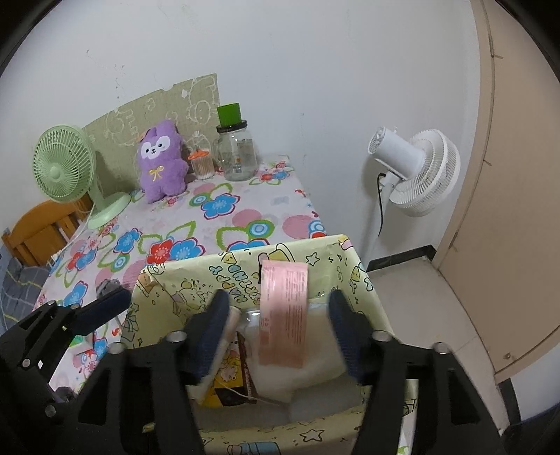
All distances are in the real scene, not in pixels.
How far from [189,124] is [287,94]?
28.9 centimetres

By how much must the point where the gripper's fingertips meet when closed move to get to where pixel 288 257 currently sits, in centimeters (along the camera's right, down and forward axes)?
(0.8, -2.2, 5.6)

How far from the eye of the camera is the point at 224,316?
0.336 ft

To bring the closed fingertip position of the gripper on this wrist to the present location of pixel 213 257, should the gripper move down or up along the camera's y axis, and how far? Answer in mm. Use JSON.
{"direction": "up", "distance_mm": 22}

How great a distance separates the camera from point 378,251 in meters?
1.045

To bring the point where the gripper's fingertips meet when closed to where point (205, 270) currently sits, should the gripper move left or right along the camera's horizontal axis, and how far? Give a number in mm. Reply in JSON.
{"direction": "left", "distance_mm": 65}

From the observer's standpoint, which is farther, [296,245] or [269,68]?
[269,68]

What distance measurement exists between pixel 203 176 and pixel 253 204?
22.2 centimetres

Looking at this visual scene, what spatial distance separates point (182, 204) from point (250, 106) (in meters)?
0.327

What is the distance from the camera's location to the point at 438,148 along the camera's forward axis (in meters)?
0.422

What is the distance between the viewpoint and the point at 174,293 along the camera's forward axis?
196mm

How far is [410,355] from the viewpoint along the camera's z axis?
0.209 feet

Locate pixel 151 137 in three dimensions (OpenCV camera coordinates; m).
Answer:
(-0.341, -0.276, 0.461)

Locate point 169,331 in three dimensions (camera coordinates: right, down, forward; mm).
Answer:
(-109, 92, 183)

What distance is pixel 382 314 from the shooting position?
0.125 meters

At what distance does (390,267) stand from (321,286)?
112.5 centimetres

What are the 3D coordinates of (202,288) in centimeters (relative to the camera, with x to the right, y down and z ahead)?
(-7.3, 4.7, 19.4)

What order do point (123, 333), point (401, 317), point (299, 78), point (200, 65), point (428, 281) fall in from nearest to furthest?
point (123, 333), point (200, 65), point (299, 78), point (401, 317), point (428, 281)

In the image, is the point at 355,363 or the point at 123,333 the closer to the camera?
the point at 355,363

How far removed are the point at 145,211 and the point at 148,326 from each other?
41.0cm

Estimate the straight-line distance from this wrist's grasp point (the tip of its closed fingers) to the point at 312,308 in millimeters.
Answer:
99

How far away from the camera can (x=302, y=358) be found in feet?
0.528

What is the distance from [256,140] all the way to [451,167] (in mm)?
550

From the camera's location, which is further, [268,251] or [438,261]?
[438,261]

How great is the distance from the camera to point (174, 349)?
0.068m

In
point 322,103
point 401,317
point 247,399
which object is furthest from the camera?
point 401,317

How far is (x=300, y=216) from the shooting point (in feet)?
1.227
